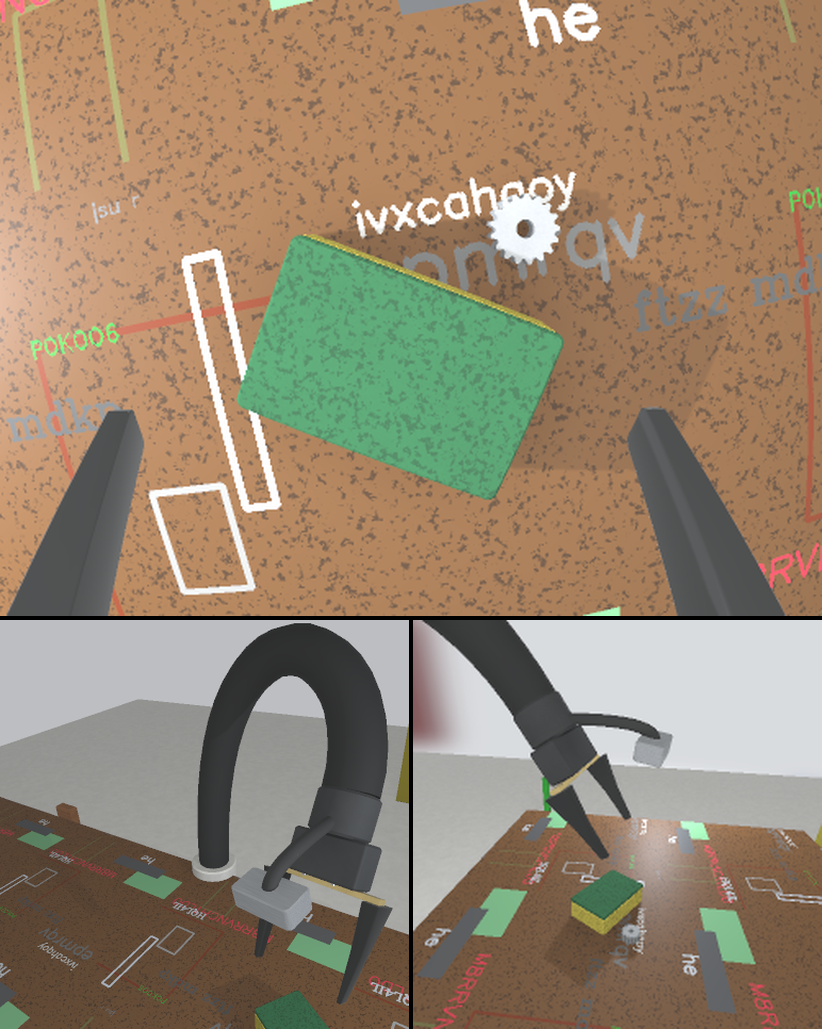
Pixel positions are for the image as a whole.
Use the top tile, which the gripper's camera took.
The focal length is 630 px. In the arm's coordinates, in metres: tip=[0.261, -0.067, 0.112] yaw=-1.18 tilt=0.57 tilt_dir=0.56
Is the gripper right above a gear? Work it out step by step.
Gear: pixel (535, 228)
Going straight down, the gripper lands at: (402, 340)
Gap right in the image ≈ 0.051 m
Gap up in the image ≈ 0.040 m
Image right, in the arm's axes = (cos(yaw), sin(yaw)) = (cos(-1.18), sin(-1.18)) = (0.381, -0.925)
Image up, in the arm's axes = (-sin(yaw), cos(yaw)) = (0.925, 0.381)
Move = gap right × image right + gap up × image up = 0.051 × (0.381, -0.925) + 0.040 × (0.925, 0.381) = (0.056, -0.032) m
Target = tip + move = (0.261, -0.067) + (0.056, -0.032) = (0.317, -0.099) m
Distance to move = √(0.056² + (-0.032)²) = 0.064 m
Lined up (within 0.02 m)? 0.064 ≥ 0.02, so no
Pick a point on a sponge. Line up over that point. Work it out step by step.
Sponge: pixel (399, 365)
Going straight down, the gripper lands at: (402, 340)
Gap right in the image ≈ 0.000 m
Gap up in the image ≈ -0.009 m
Image right, in the arm's axes = (cos(yaw), sin(yaw)) = (cos(-1.18), sin(-1.18)) = (0.381, -0.925)
Image up, in the arm's axes = (-sin(yaw), cos(yaw)) = (0.925, 0.381)
Move = gap right × image right + gap up × image up = 0.000 × (0.381, -0.925) + (-0.009) × (0.925, 0.381) = (-0.008, -0.003) m
Target = tip + move = (0.261, -0.067) + (-0.008, -0.003) = (0.253, -0.070) m
Distance to move = √((-0.008)² + (-0.003)²) = 0.009 m
Lined up already (within 0.02 m)? 0.009 < 0.02, so yes
